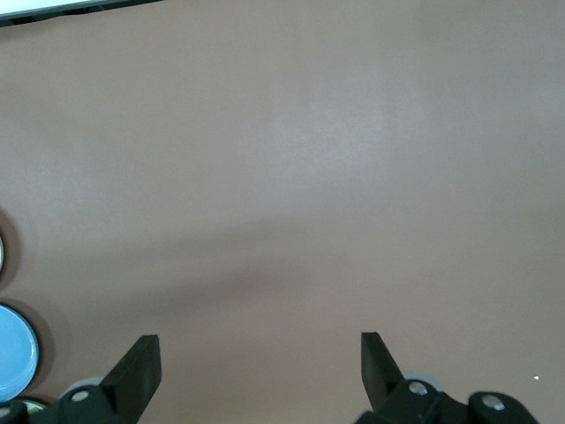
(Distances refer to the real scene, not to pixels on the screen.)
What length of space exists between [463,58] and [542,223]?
1.086 ft

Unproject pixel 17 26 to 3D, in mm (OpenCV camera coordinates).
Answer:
(-471, -329, 599)

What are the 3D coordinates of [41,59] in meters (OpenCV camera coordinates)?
(-0.434, -0.274, 0.603)

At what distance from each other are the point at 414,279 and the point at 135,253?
1.701 feet

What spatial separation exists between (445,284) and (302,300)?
0.267m

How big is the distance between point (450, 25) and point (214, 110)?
17.33 inches

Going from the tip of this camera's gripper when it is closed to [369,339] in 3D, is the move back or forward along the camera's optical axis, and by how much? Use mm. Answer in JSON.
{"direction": "back", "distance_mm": 24}

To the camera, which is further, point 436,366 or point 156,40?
point 436,366

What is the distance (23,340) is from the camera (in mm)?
641

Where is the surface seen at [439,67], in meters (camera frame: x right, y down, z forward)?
(0.273, -0.257, 0.598)

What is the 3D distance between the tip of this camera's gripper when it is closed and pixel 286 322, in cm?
49.7

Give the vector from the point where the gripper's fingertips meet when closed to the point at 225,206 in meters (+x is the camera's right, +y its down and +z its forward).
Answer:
(-0.096, -0.073, 0.458)

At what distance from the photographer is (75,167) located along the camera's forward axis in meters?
0.618

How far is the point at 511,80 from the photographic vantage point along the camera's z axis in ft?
1.965

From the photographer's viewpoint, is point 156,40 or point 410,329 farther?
point 410,329

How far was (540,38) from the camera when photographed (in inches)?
23.32

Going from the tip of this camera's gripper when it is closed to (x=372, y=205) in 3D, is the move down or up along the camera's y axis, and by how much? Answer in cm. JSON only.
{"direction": "up", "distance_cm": 7.4}

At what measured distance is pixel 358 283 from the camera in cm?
63.1

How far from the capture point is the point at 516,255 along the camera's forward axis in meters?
0.624

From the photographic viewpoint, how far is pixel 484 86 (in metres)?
0.600

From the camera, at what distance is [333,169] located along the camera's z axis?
24.19 inches

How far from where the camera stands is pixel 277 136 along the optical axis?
61.1 centimetres

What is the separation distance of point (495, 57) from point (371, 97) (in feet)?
0.751

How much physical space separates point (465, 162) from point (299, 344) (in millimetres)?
451
